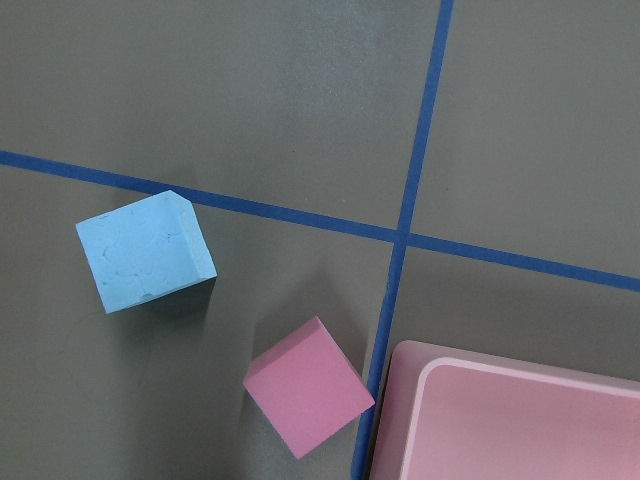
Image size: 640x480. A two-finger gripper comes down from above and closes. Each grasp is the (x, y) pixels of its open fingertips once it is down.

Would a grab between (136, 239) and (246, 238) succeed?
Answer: No

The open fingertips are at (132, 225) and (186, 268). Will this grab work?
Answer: No

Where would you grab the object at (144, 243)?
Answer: [[142, 189], [172, 310]]

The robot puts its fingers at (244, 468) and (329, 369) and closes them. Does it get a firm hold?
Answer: No

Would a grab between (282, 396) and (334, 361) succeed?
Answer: No

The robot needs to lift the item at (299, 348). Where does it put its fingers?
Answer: [[259, 415], [357, 343]]

